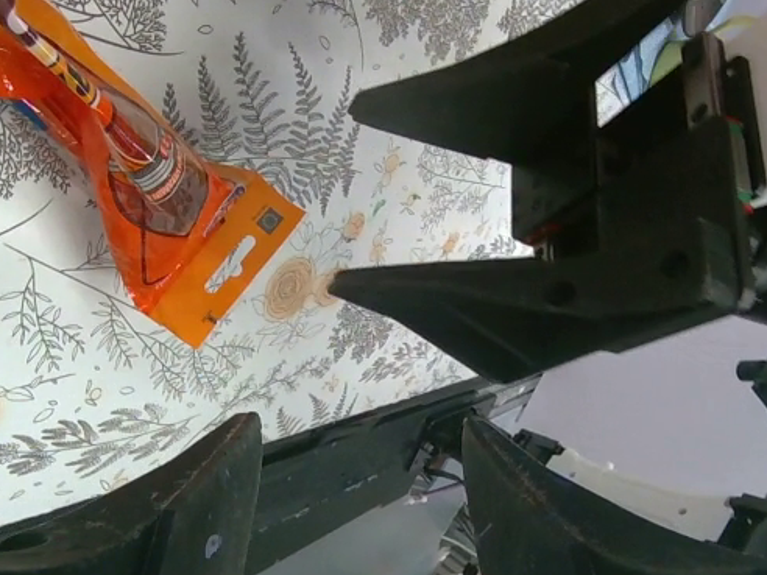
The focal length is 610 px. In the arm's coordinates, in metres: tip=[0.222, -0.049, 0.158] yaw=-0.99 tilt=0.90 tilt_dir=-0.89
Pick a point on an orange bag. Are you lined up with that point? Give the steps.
Orange bag: at (187, 217)
Spot straight below the gripper: (39, 218)
Offset right in the picture ≈ 0.030 m
Offset up in the picture ≈ 0.004 m
Picture right, in the arm's axes = (cos(yaw), sin(yaw)) = (cos(-0.99), sin(-0.99)) = (0.549, -0.836)
Picture up, in the arm's axes = (-sin(yaw), cos(yaw)) = (0.836, 0.549)
Move = offset right × picture right + offset up × picture up = 0.030 × (0.549, -0.836) + 0.004 × (0.836, 0.549) = (0.020, -0.023) m
New position = tip + move = (0.222, -0.049) + (0.020, -0.023) = (0.242, -0.072) m
Length of the move = √(0.020² + (-0.023)²) = 0.030 m
Lined up (within 0.02 m)? 0.030 ≥ 0.02, so no
